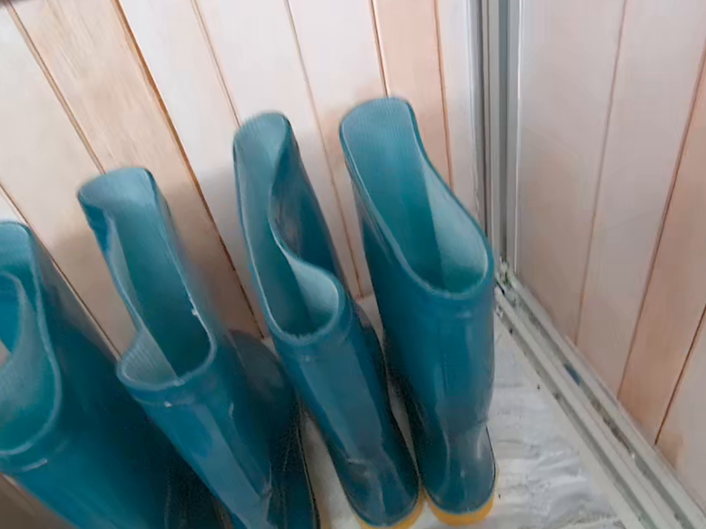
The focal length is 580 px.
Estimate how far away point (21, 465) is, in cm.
23.7
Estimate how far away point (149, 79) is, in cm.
44.8
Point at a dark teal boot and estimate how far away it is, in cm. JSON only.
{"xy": [437, 334], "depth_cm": 27.1}
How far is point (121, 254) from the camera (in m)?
0.308
